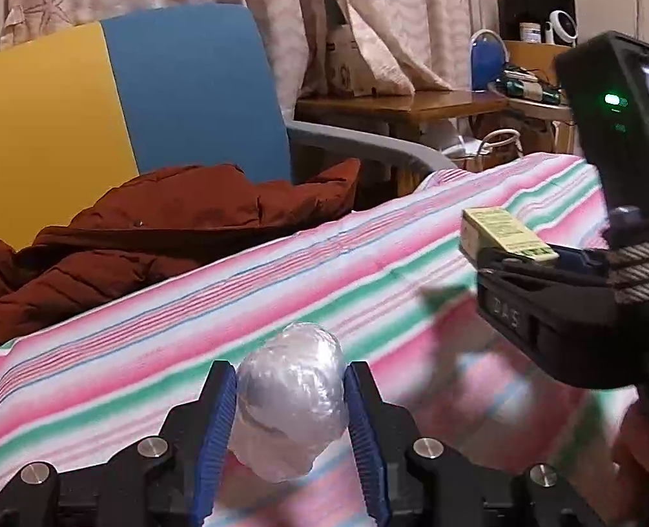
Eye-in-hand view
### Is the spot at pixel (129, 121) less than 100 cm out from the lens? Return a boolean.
true

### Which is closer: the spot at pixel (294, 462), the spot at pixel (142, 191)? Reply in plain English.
It's the spot at pixel (294, 462).

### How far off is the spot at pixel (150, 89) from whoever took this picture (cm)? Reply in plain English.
72.4 cm from the camera.

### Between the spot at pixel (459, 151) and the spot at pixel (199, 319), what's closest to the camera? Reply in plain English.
It looks like the spot at pixel (199, 319) is nearer.

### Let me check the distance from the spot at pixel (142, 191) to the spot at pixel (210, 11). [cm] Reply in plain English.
About 63.8 cm apart.

